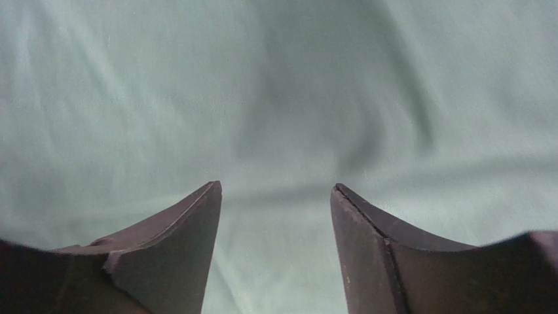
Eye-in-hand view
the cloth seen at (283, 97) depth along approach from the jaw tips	39 millimetres
